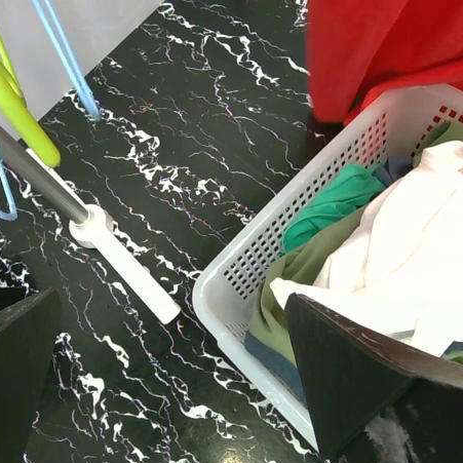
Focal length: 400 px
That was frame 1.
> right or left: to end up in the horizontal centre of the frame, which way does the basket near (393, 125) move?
left
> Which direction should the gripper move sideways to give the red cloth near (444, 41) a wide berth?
left
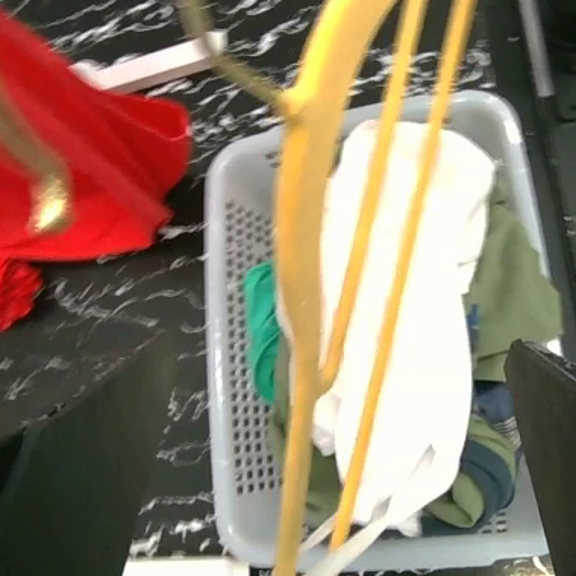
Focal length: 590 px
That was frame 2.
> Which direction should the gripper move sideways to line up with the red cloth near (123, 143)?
left
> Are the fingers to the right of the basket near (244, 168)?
yes
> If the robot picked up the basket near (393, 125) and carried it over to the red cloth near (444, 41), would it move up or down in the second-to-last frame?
up
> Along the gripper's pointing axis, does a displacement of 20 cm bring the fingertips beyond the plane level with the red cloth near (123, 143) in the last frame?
no
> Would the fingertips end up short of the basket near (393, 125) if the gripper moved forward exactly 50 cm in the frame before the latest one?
no
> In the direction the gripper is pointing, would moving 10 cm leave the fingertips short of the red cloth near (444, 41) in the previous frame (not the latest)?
yes
